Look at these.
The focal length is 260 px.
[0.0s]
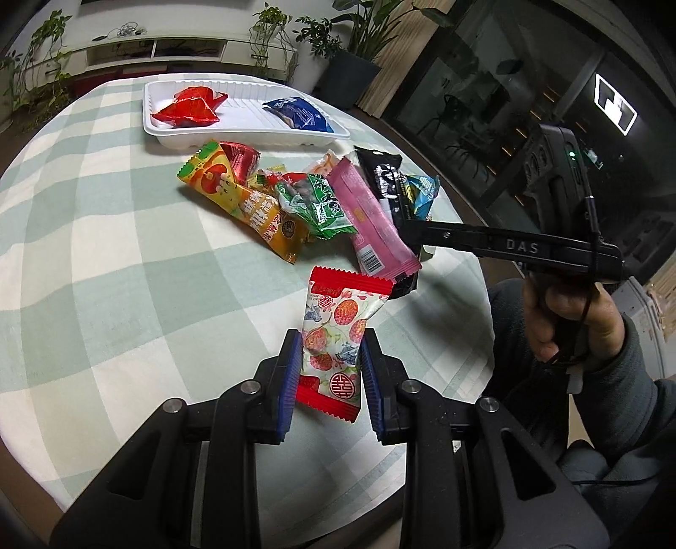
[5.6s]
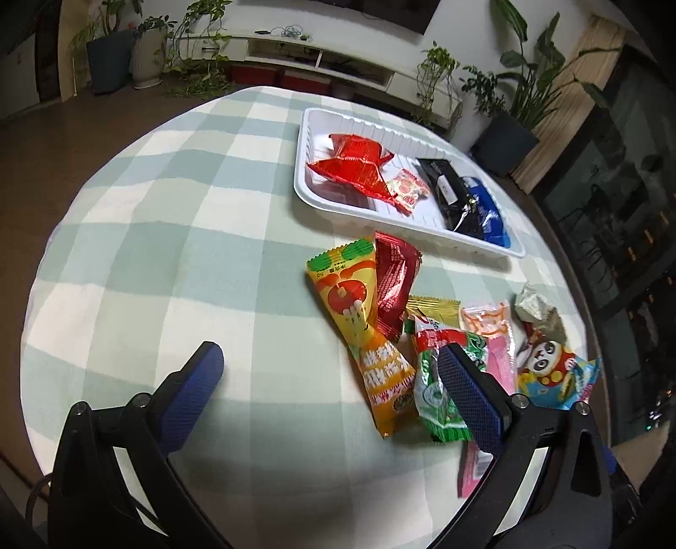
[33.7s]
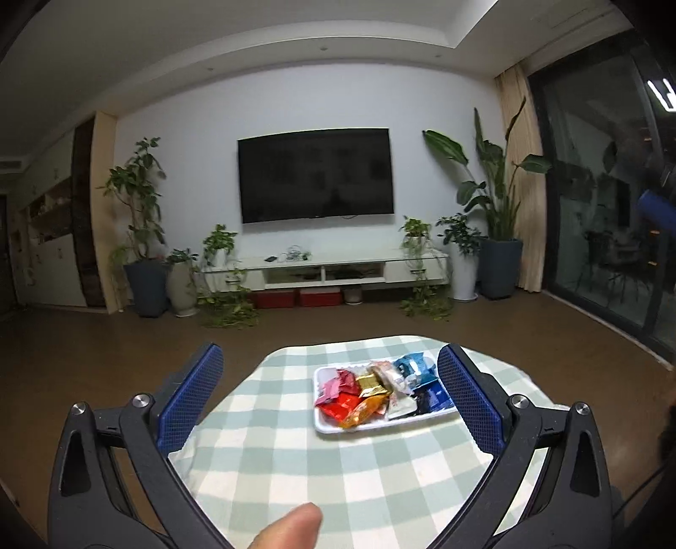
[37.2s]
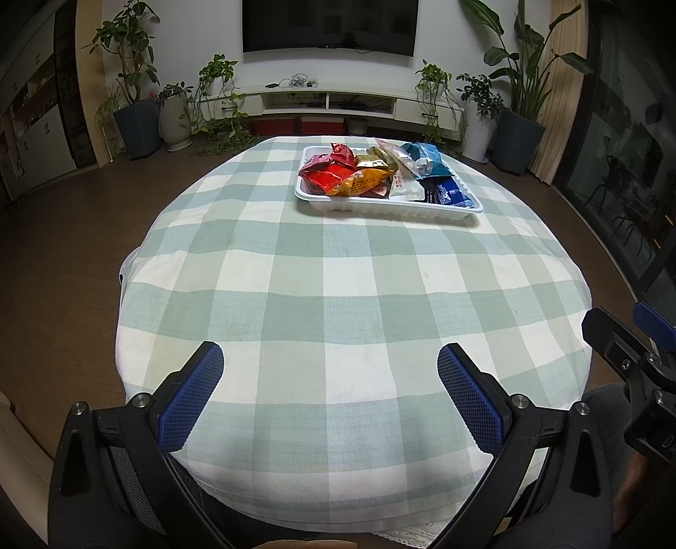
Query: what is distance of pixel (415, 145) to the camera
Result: Pixel (415, 145) has a depth from the camera of 15.7 inches.
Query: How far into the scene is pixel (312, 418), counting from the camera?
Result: The camera is separated from pixel (312, 418) by 7.1 inches.
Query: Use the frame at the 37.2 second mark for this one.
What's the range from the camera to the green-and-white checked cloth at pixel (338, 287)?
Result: From the lens, the green-and-white checked cloth at pixel (338, 287) is about 11.0 inches away.
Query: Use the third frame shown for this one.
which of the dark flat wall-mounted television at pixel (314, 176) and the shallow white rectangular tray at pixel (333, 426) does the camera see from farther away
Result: Of the dark flat wall-mounted television at pixel (314, 176) and the shallow white rectangular tray at pixel (333, 426), the more distant from the viewpoint is the dark flat wall-mounted television.
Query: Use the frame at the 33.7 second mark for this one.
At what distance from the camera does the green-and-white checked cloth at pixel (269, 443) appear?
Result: In camera coordinates, the green-and-white checked cloth at pixel (269, 443) has a depth of 15.5 inches.
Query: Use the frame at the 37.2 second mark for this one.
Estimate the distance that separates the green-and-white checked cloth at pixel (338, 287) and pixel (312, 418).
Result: The green-and-white checked cloth at pixel (338, 287) and pixel (312, 418) sit about 5.5 inches from each other.
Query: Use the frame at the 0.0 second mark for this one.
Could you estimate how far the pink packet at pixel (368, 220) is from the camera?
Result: Judging by eye, the pink packet at pixel (368, 220) is 8.2 inches from the camera.
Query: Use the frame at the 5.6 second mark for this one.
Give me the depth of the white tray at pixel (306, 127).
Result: The white tray at pixel (306, 127) is at a depth of 10.7 inches.
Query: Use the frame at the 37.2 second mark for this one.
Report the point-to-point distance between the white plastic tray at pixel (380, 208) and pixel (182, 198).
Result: As the crow flies, the white plastic tray at pixel (380, 208) to pixel (182, 198) is 13.3 inches.
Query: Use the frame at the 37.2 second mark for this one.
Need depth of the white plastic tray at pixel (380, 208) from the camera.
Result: The estimated depth of the white plastic tray at pixel (380, 208) from the camera is 14.5 inches.
